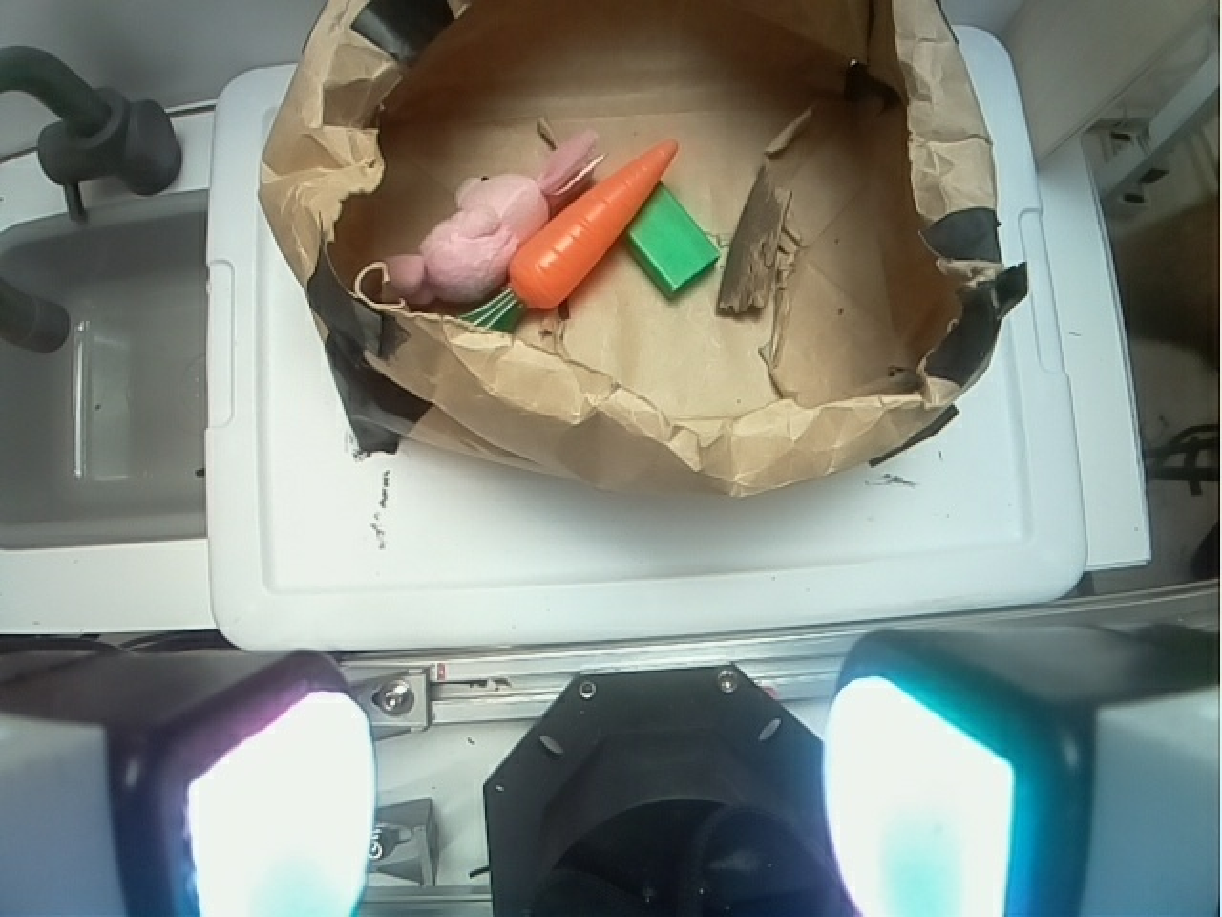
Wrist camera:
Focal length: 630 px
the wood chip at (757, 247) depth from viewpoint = 0.283 m
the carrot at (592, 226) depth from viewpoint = 0.275 m
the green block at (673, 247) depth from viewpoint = 0.287 m
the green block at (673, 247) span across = 0.041 m
